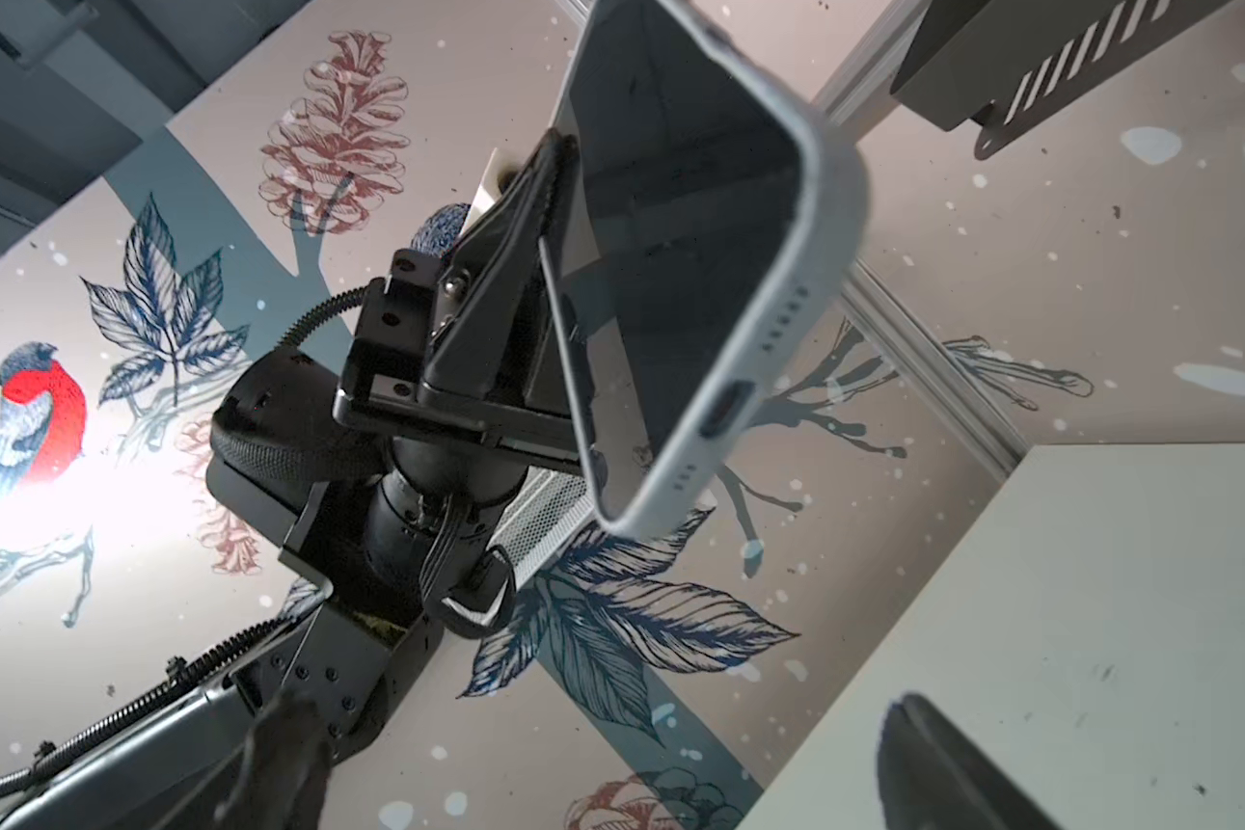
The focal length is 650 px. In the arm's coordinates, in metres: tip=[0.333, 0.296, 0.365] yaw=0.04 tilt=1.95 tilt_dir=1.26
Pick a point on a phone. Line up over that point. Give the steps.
Phone: pixel (709, 214)
Where the gripper would land: below the image
Offset right in the image ≈ 0.060 m
Offset up in the image ≈ 0.008 m
Image right, in the arm's axes = (cos(yaw), sin(yaw)) = (cos(0.04), sin(0.04)) = (0.999, 0.040)
Image up, in the arm's axes = (-sin(yaw), cos(yaw)) = (-0.040, 0.999)
Move = offset right × image right + offset up × image up = 0.060 × (0.999, 0.040) + 0.008 × (-0.040, 0.999) = (0.060, 0.010) m
New position = tip + move = (0.333, 0.296) + (0.060, 0.010) = (0.393, 0.306) m
Distance to move = √(0.060² + 0.010²) = 0.061 m
Lined up to begin with (within 0.02 m)? 0.061 ≥ 0.02, so no
